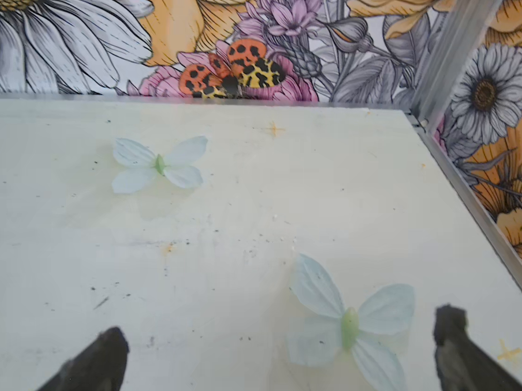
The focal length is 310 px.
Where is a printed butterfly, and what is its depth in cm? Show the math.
Location: (241, 71)
Opposite edges: (179, 88), (268, 58)
Apparent span = sqrt((268 - 179)^2 + (88 - 58)^2) = 94 px
Actual span: about 13.7 cm
Distance = focal length * actual span / apparent span = 310 * 13.7 / 94 = 45.2 cm
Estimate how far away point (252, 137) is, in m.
0.389
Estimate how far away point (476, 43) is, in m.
0.421
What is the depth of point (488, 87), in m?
0.406
